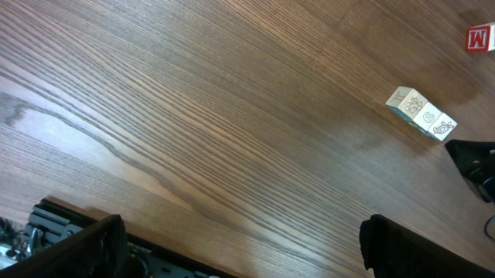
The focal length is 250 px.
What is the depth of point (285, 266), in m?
0.424
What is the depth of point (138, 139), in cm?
33.7
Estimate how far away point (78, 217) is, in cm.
34.7
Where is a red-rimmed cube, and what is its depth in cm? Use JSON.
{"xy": [480, 42], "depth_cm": 31.5}
